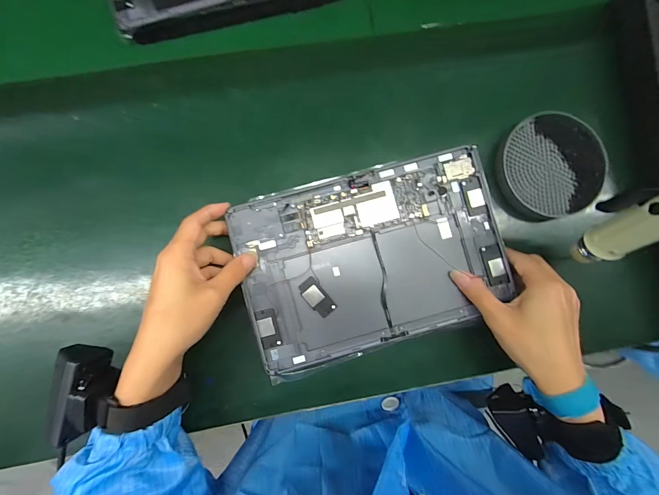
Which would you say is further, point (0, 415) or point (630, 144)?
point (630, 144)

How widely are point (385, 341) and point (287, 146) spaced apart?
0.237 metres

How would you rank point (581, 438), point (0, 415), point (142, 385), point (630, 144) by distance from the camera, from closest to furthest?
point (142, 385), point (581, 438), point (0, 415), point (630, 144)

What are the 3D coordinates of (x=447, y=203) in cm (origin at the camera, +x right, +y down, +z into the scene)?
(11.9, -4.4, 31.5)

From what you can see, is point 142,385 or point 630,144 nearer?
point 142,385

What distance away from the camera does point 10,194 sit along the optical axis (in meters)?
0.335

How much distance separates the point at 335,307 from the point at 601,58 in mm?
409

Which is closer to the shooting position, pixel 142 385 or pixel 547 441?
pixel 142 385

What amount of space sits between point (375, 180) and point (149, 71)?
26.3cm

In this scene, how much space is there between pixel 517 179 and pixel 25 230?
53.2cm

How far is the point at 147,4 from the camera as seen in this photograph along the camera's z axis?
33.1cm

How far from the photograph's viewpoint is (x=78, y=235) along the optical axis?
328mm

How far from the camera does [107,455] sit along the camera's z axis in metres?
0.231

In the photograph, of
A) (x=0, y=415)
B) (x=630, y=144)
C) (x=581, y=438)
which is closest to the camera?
(x=581, y=438)

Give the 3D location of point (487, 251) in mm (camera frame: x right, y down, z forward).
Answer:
(158, 4, 312)

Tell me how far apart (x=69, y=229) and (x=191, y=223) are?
16.5cm

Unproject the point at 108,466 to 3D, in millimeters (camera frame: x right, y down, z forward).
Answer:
(-162, 161, 230)

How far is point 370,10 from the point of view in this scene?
0.371 meters

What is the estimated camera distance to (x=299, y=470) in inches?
11.29

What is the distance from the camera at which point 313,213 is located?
0.310 m

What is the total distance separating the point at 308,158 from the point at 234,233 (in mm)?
124

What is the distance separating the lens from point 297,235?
309 millimetres

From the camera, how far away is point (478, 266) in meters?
0.313
